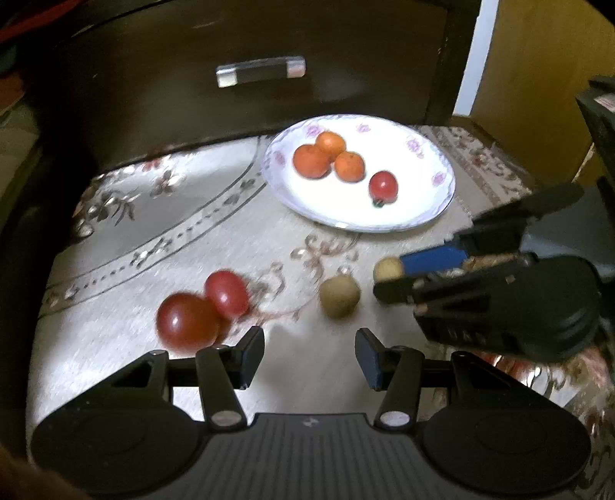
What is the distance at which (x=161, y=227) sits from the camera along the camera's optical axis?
24.0cm

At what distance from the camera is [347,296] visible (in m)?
0.183

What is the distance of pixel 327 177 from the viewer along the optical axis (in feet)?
0.880

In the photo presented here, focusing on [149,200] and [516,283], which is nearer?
[516,283]

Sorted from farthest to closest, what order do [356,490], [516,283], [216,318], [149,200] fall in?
[149,200] → [216,318] → [516,283] → [356,490]

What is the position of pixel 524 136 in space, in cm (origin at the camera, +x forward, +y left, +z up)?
(57.2, -60.8, 36.9)

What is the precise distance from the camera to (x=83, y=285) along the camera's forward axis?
198 millimetres

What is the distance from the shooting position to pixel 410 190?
0.847 feet

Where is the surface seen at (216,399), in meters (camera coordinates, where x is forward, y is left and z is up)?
(0.068, 0.025, -0.035)

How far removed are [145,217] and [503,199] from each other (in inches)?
15.28

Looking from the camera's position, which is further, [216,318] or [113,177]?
[113,177]

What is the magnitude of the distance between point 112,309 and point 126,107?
217 millimetres

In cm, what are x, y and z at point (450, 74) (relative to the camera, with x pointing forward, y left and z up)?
(27.8, -18.6, 25.4)

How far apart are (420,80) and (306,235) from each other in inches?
10.26

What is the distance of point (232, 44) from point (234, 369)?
0.290 m

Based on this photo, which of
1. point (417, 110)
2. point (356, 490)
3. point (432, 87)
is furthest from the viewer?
point (417, 110)

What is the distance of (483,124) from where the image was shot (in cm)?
71.5

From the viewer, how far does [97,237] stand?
9.10 inches

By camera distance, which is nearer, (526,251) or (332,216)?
(526,251)

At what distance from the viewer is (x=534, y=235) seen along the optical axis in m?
0.109

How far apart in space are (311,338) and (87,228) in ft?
0.861

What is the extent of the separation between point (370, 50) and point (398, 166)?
14.3 centimetres

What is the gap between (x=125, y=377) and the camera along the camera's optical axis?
7.2cm
